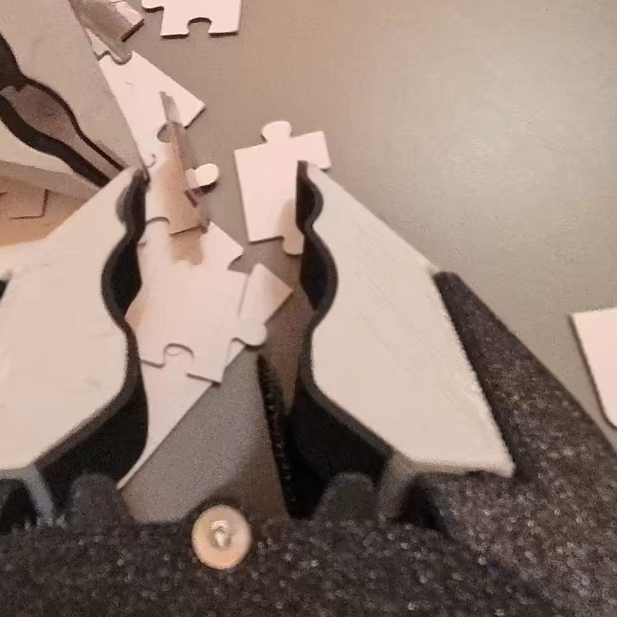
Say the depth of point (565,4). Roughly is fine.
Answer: 17 cm
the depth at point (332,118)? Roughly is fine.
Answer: 17 cm
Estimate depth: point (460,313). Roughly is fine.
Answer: 9 cm
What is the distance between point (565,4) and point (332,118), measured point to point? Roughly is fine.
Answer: 9 cm
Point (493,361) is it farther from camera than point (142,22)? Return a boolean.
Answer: false
